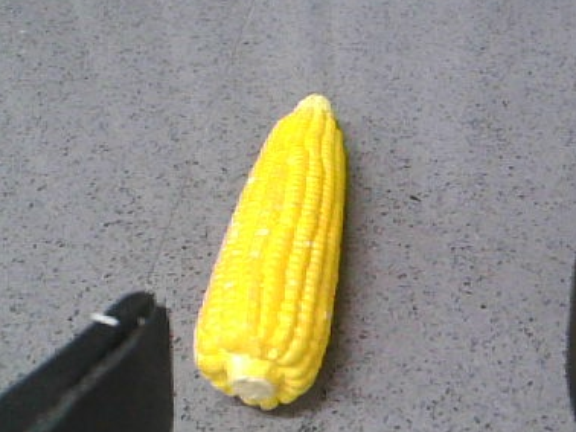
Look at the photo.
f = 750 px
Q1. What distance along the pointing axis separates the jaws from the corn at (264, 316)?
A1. 0.135 metres.

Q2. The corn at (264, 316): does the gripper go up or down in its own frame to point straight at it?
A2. Down.

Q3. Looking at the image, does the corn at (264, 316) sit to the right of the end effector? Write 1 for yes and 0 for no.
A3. 0

